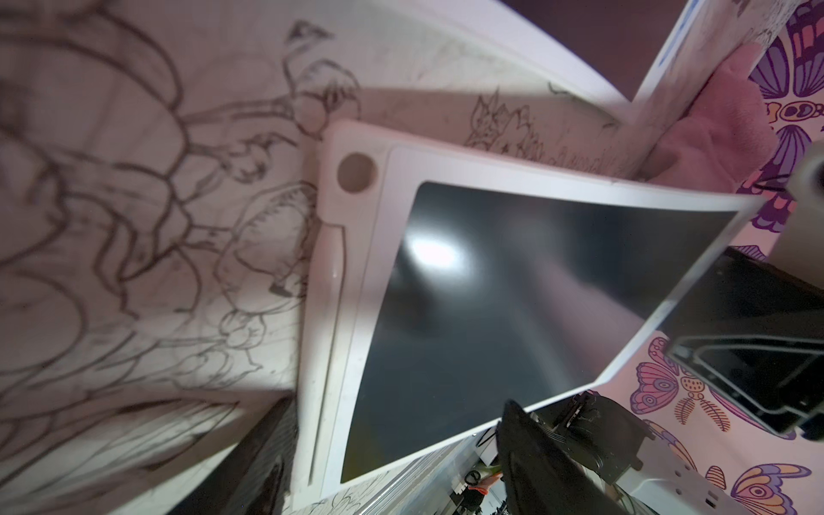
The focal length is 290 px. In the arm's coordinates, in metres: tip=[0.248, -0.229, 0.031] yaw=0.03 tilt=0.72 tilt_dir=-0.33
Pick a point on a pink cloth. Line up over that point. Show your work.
Pink cloth: pixel (719, 143)
Going straight down, the gripper lands at: (385, 397)
Offset right in the picture: about 0.319 m
Offset up in the picture: about 0.010 m
Picture right, in the arm's axes = (cos(yaw), sin(yaw)) = (cos(0.03), sin(0.03)) = (1.000, 0.030)
Picture up, in the arm's axes = (-sin(yaw), cos(yaw)) = (-0.030, 1.000)
Move = offset right * picture right + offset up * picture up = 0.319 * (1.000, 0.030) + 0.010 * (-0.030, 1.000) = (0.319, 0.020) m
Target = tip + move = (0.248, -0.229) + (0.319, 0.020) = (0.567, -0.209) m
Length of the move = sqrt(0.319^2 + 0.020^2) = 0.320 m
Lined up already (within 0.02 m)? 0.320 >= 0.02, so no
